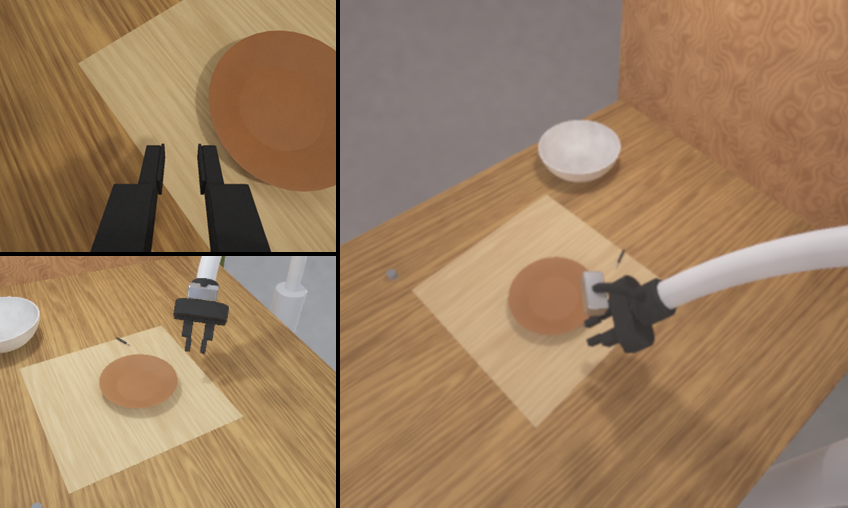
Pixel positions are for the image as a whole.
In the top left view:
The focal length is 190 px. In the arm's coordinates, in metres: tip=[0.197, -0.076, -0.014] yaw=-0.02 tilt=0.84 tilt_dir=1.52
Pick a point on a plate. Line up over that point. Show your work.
Plate: pixel (290, 110)
Going straight down, the gripper lands at: (179, 154)
Gap right in the image: about 0.122 m
Gap up in the image: about 0.047 m
Image right, in the arm's axes = (cos(yaw), sin(yaw)) = (cos(-0.02), sin(-0.02)) = (1.000, -0.020)
Image up, in the arm's axes = (-sin(yaw), cos(yaw)) = (0.020, 1.000)
Move = gap right * image right + gap up * image up = 0.122 * (1.000, -0.020) + 0.047 * (0.020, 1.000) = (0.123, 0.045) m
Target = tip + move = (0.197, -0.076) + (0.123, 0.045) = (0.320, -0.031) m
Distance to move = sqrt(0.123^2 + 0.045^2) = 0.131 m
Already lined up (within 0.02 m)? 0.131 >= 0.02, so no
